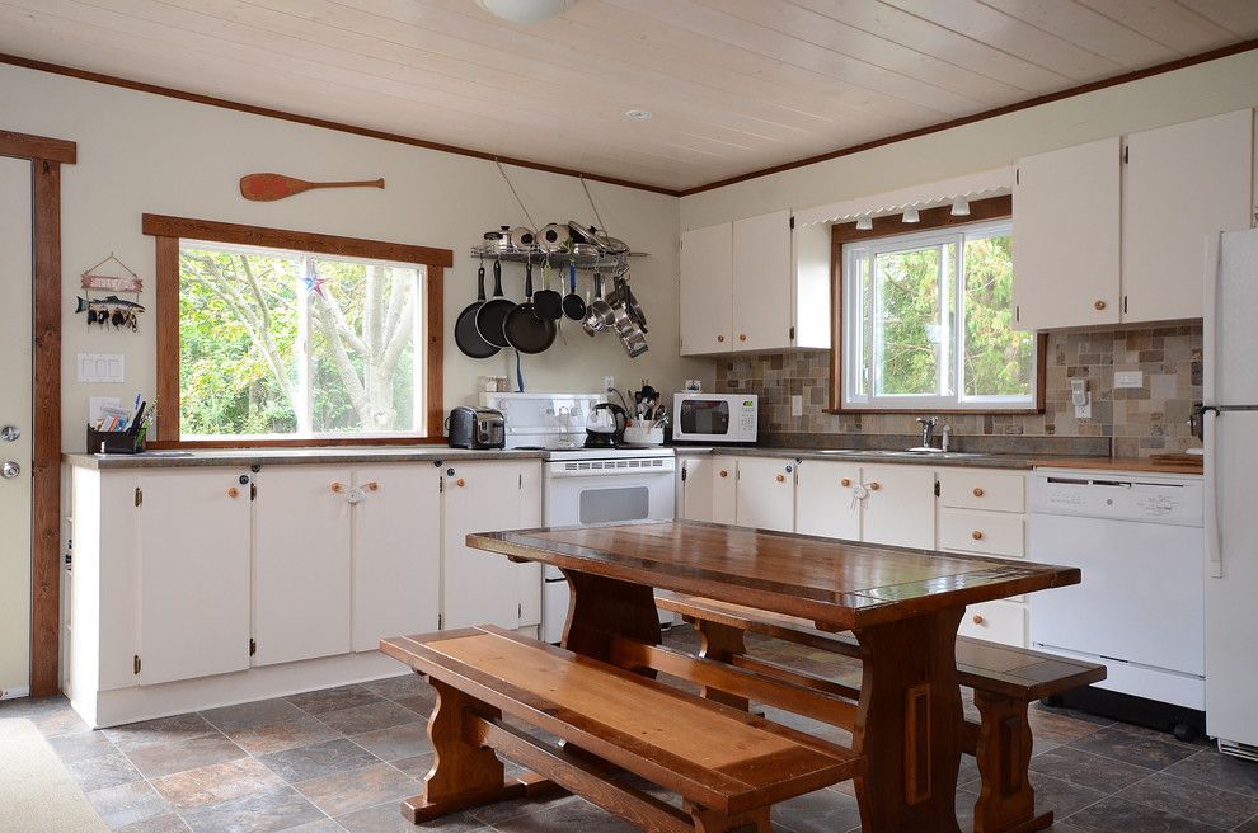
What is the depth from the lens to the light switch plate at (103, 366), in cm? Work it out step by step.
Edge pixels: (76, 368), (125, 368)
Actual size parallel to the image plane ~ 19.3 cm
Size in the image = 125 - 76 = 49 px
Focal length ~ 960 px
Distance = focal length * actual size / size in the image = 960 * 19.3 / 49 = 378.1 cm
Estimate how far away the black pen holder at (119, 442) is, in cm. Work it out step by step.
Edge pixels: (86, 440), (144, 442)
Actual size parallel to the image plane ~ 21.7 cm
Size in the image = sqrt((144 - 86)**2 + (442 - 440)**2) = 58 px
Distance = focal length * actual size / size in the image = 960 * 21.7 / 58 = 359.2 cm
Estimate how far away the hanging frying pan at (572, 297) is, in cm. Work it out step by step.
Edge pixels: (568, 267), (583, 319)
Actual size parallel to the image plane ~ 28.8 cm
Size in the image = sqrt((583 - 568)**2 + (319 - 267)**2) = 54 px
Distance = focal length * actual size / size in the image = 960 * 28.8 / 54 = 512.0 cm
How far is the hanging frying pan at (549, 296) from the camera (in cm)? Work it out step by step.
Edge pixels: (547, 264), (548, 320)
Actual size parallel to the image plane ~ 29.5 cm
Size in the image = sqrt((548 - 547)**2 + (320 - 264)**2) = 56 px
Distance = focal length * actual size / size in the image = 960 * 29.5 / 56 = 505.7 cm
